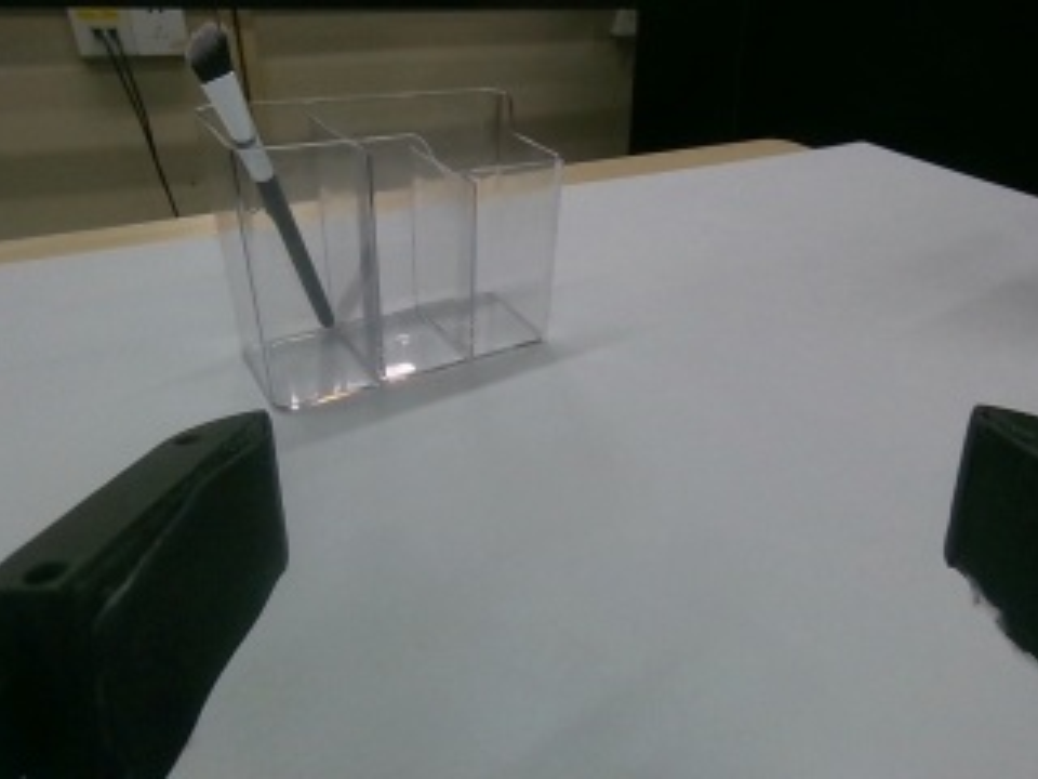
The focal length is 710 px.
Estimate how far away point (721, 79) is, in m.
1.48
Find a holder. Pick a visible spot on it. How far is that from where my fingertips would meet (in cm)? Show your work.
Where the fingertips would meet: pixel (606, 436), depth ≈ 11.4 cm
Holder: pixel (416, 186), depth ≈ 25.2 cm
Ahead = object depth - fingertip depth = 25.2 - 11.4 = 13.8 cm
Right of the fingertips ≈ -5.6 cm
Down from the fingertips ≈ -8.0 cm
Total distance = √(ahead² + right² + down²) = √(13.8² + (-5.6)² + (-8.0)²) = 16.9 cm
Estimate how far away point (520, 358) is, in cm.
31.9
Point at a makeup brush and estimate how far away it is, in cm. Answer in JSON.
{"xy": [209, 50], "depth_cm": 18.7}
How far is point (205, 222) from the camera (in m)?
0.48
